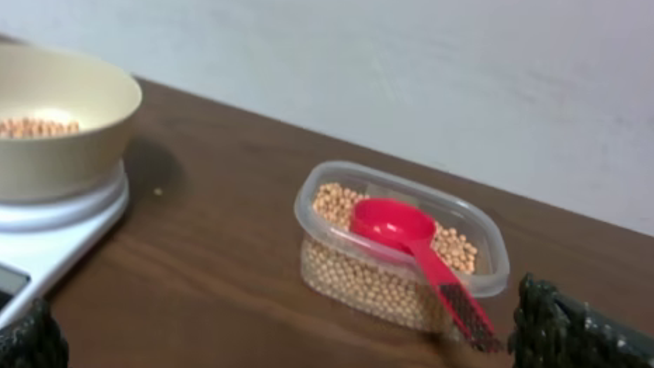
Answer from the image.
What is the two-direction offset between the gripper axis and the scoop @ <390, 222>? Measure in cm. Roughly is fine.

It's 9 centimetres right and 11 centimetres down.

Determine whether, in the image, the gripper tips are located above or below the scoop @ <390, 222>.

The gripper tips appear below the scoop @ <390, 222> in the image.

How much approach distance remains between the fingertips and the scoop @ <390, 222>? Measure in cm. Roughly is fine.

24 centimetres from the fingertips.

